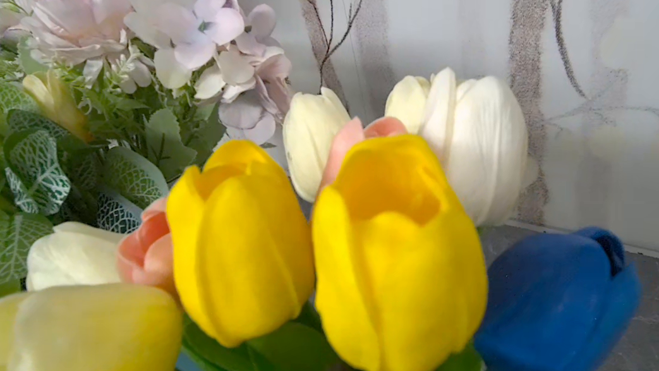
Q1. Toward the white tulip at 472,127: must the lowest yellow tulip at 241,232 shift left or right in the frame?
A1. right

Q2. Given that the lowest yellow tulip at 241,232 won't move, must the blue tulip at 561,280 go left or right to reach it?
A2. left

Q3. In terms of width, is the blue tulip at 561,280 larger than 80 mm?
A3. no

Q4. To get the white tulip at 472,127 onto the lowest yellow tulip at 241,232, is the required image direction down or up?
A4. down

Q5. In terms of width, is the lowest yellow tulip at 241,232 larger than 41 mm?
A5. no

